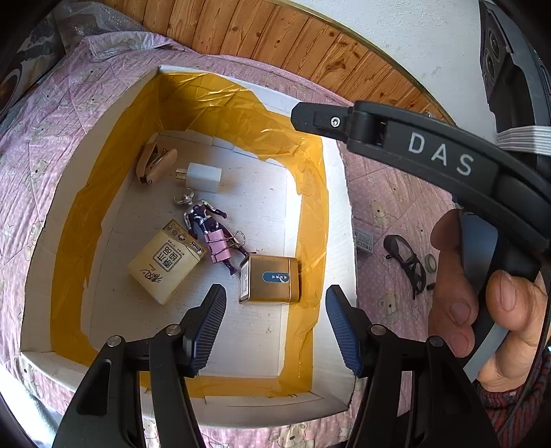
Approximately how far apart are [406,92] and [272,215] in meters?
0.615

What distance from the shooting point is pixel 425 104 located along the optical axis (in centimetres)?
47.5

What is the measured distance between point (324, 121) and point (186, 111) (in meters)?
0.223

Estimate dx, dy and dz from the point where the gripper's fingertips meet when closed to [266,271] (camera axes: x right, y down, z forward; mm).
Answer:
(-8, 1, 70)

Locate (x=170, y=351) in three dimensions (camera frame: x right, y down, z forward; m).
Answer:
(-0.039, 0.044, 0.064)

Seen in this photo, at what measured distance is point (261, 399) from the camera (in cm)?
11.6

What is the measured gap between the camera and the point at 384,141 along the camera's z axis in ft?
0.175

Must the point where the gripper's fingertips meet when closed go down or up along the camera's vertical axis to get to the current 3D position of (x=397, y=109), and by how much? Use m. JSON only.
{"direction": "up", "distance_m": 0.071}

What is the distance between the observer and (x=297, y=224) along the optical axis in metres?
0.267

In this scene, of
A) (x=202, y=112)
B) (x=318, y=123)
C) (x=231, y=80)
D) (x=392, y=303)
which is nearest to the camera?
(x=318, y=123)

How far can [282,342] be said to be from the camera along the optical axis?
0.724 ft

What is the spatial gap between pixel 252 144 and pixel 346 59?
44.2cm

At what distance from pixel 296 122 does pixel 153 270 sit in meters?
0.176

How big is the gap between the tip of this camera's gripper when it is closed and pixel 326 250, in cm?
7.3

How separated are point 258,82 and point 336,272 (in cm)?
48.7

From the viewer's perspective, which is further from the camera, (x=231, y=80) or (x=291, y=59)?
(x=291, y=59)

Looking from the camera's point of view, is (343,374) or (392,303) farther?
(392,303)

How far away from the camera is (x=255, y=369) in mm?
199

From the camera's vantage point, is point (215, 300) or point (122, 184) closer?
point (215, 300)

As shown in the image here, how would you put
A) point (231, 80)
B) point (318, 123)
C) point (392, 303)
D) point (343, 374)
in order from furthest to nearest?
1. point (392, 303)
2. point (231, 80)
3. point (343, 374)
4. point (318, 123)

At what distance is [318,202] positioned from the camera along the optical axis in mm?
220

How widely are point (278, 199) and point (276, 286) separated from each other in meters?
0.142

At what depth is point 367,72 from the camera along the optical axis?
44.0 cm

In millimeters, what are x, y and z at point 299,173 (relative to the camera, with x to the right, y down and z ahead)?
(34, -84, 288)

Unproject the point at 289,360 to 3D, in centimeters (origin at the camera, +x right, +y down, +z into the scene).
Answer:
(1.4, 13.2, 19.2)

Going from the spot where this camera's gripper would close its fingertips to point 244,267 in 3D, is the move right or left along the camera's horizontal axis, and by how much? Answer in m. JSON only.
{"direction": "left", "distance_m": 0.031}

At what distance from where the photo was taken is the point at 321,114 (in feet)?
0.314
